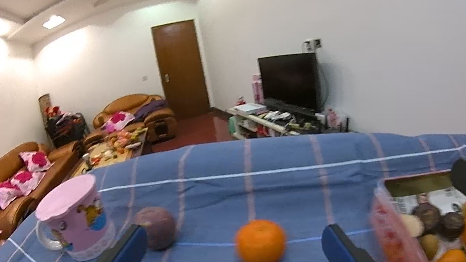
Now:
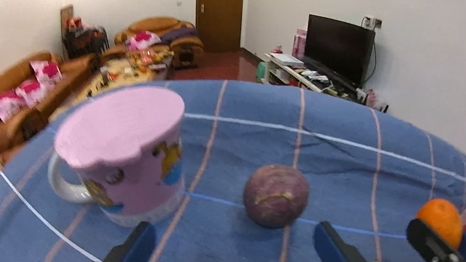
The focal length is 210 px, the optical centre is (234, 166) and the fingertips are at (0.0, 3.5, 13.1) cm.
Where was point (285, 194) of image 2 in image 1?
[145, 223]
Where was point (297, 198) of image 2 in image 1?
[154, 225]
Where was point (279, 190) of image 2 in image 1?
[141, 222]
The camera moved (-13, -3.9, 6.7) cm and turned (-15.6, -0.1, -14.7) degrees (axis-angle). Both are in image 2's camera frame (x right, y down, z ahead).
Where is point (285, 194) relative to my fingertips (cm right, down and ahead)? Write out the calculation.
Same point in image 1: (145, 223)
Lens distortion: too large to triangulate
Depth by eye ≈ 13.6 cm
Right of the camera = (x - centre x) × depth / focal length = (285 - 234) × 13.6 / 210 = 3.3 cm
Down from the camera = (y - centre y) × depth / focal length = (194 - 166) × 13.6 / 210 = 1.8 cm
From the fingertips = (right, down, depth) - fingertips = (3.3, 1.8, 13.6) - (0.0, 3.5, 13.1) = (3.3, -1.7, 0.5) cm
If I closed now, would that point be between the fingertips? maybe
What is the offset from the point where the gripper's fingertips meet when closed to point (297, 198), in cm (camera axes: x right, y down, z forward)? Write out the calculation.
Same point in image 1: (154, 225)
Lens distortion: too large to triangulate
Depth by eye ≈ 13.7 cm
Right of the camera ≈ 4.3 cm
Down from the camera ≈ 2.2 cm
From the fingertips = (right, down, depth) - fingertips = (4.3, 2.2, 13.7) - (0.0, 3.5, 13.1) = (4.3, -1.3, 0.6) cm
If I closed now, would that point be between the fingertips? maybe
